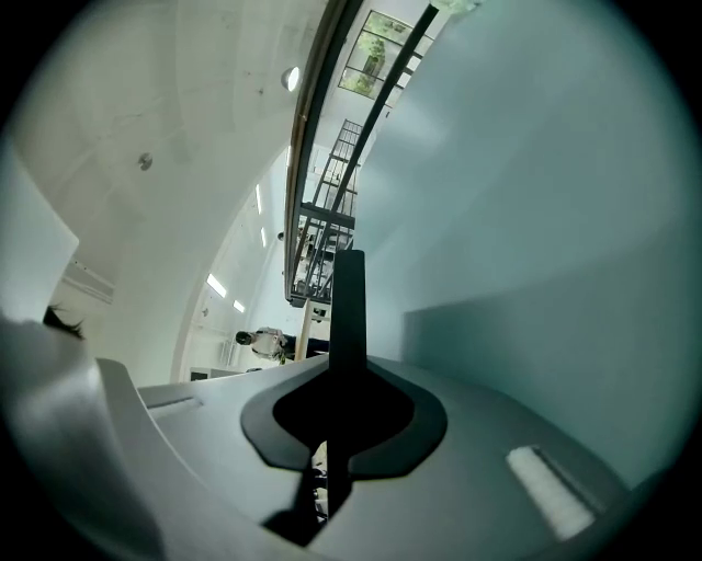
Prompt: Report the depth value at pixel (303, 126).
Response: approximately 16.2 inches

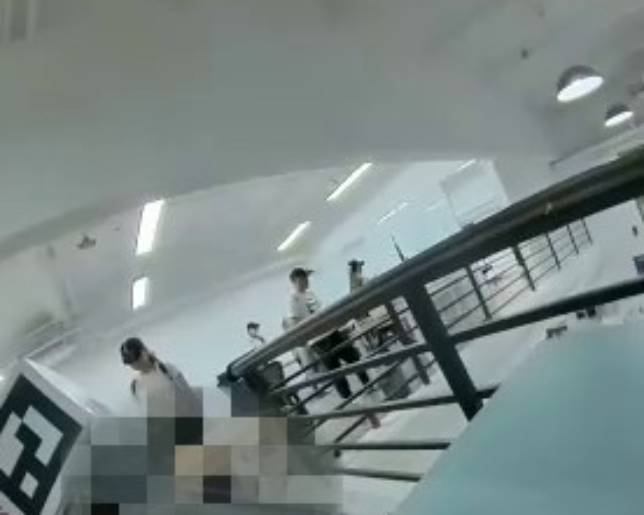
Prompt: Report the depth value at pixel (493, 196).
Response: approximately 175.4 inches

